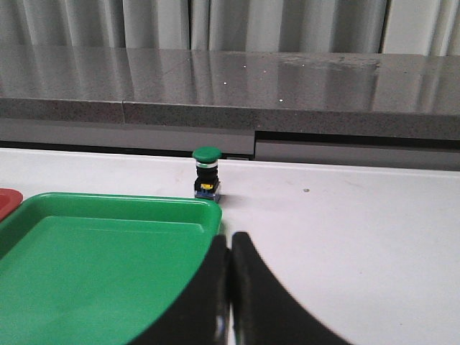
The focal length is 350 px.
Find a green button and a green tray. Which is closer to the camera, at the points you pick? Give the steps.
Green button: pixel (208, 154), depth ≈ 45.5 cm
Green tray: pixel (95, 265), depth ≈ 37.5 cm
Comparison: 37.5 < 45.5
Answer: green tray
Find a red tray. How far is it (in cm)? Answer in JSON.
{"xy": [10, 197], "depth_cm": 43.9}
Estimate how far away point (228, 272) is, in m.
0.090
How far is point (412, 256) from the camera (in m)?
0.387
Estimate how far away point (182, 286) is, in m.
0.349
